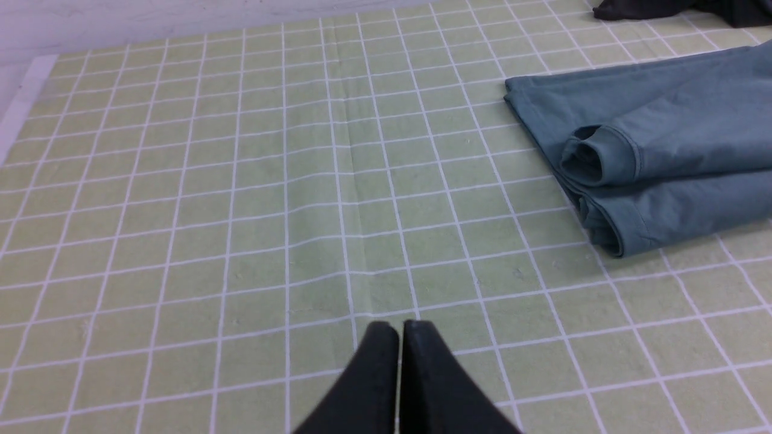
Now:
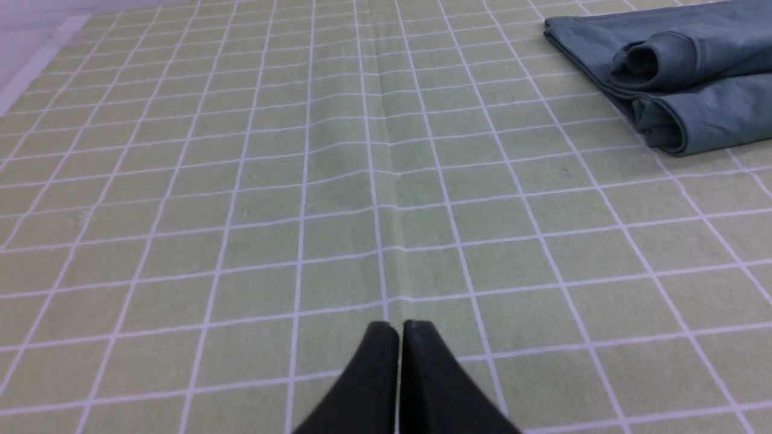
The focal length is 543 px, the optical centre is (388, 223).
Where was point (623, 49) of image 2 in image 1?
[574, 135]
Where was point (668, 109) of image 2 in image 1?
[608, 219]
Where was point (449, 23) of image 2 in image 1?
[415, 79]
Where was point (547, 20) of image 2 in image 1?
[508, 81]
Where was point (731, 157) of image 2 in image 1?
[662, 257]
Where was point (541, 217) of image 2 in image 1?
[496, 326]
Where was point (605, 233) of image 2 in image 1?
[550, 345]
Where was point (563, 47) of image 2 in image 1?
[521, 119]
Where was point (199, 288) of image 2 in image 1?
[201, 409]
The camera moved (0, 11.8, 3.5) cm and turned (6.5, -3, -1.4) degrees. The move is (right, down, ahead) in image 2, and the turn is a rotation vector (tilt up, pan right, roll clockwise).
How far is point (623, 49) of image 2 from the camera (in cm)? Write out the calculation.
In image 1: (574, 135)
Lens distortion: small
With the camera's turn undone = (574, 135) rotated by (-6.5, 3, 1.4) degrees = (605, 201)
Shift in y = 201 - 49 = 152 px
Pixels from centre = 201 - 223 = -22 px
Depth = (focal length * move down - pixels from centre * move ahead) / shift = (543 * 11.8 - (-22) * 3.5) / 152 = (6407.4 - (-77)) / 152 = 6484.4 / 152 = 42.7 cm
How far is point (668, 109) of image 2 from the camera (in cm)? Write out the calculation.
In image 1: (608, 219)
Lens distortion: small
With the camera's turn undone = (608, 219) rotated by (-6.5, 3, 1.4) degrees = (643, 287)
Shift in y = 287 - 109 = 178 px
Pixels from centre = 287 - 223 = 64 px
Depth = (focal length * move down - pixels from centre * move ahead) / shift = (543 * 11.8 - 64 * 3.5) / 178 = (6407.4 - 224) / 178 = 6183.4 / 178 = 34.7 cm
